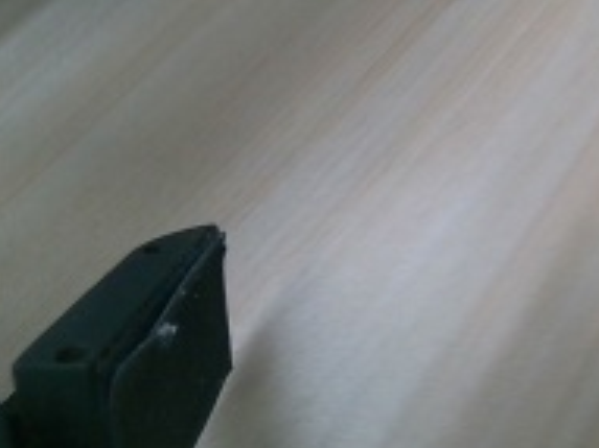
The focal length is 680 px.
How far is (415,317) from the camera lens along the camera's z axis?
0.119m

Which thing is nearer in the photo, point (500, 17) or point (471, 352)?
point (471, 352)

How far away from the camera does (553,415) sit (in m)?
0.109

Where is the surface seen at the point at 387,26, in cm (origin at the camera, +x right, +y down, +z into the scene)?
(1.9, -4.3, 14.7)

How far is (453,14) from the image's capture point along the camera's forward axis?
147 mm

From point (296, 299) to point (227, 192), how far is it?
0.025 metres

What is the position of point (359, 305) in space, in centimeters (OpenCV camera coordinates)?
(1.1, 1.4, 12.1)

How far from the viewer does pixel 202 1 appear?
0.504 ft

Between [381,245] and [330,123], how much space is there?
2.8cm

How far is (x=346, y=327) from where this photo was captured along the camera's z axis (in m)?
0.119

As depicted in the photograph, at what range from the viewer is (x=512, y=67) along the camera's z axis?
0.458 feet

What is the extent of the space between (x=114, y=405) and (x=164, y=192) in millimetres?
72

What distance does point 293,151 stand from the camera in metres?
0.135

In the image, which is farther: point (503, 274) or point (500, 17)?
point (500, 17)

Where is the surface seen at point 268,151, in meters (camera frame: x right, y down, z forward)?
(-0.006, -0.014, 0.136)

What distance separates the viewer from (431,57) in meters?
0.142

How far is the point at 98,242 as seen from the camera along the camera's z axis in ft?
0.430

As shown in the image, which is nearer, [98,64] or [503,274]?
[503,274]

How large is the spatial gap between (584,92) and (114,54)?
9.9cm

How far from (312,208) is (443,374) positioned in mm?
40
